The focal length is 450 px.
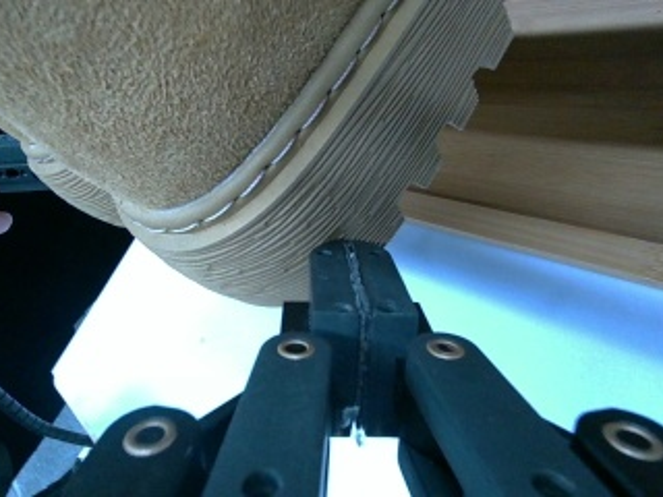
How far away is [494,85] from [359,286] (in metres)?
0.303

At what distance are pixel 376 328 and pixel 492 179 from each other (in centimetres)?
25.1

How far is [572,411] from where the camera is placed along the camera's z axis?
22.9 cm

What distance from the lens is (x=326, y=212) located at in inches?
4.74

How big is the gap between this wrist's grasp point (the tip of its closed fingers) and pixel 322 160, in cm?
3.4

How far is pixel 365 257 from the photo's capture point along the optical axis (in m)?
0.112

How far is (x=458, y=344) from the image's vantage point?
0.257 ft

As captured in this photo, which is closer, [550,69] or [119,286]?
[550,69]

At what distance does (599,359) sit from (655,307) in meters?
0.037

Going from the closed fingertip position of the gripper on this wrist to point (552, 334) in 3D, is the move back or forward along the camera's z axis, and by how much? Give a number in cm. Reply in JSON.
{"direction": "forward", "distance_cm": 13.6}

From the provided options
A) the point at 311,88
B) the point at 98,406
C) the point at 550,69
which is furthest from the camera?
the point at 98,406

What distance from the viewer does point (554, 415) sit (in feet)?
0.763

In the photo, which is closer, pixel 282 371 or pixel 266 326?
pixel 282 371

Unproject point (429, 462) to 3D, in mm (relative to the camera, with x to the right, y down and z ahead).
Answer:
(16, 36, 77)

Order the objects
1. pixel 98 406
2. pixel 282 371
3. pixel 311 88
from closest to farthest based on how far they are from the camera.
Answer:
pixel 282 371, pixel 311 88, pixel 98 406

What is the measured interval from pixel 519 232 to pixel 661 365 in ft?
0.312

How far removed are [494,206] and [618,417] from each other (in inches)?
9.66

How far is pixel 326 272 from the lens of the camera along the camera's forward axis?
0.100 meters

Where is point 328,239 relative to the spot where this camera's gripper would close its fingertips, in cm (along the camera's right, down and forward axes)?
(-0.3, -0.9, 1.9)

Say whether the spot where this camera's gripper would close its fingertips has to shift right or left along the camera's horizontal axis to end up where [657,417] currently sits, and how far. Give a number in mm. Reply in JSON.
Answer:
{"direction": "right", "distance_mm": 144}

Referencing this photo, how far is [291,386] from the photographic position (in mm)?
66

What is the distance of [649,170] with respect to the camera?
0.256 metres

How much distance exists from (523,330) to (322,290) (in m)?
0.203

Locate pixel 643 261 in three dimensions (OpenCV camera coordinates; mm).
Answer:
(157, 7, 235)

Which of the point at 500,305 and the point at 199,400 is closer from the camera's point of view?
the point at 500,305

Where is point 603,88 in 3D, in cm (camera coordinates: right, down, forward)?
(17.3, -10.2, 29.5)

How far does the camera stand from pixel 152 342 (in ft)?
1.383
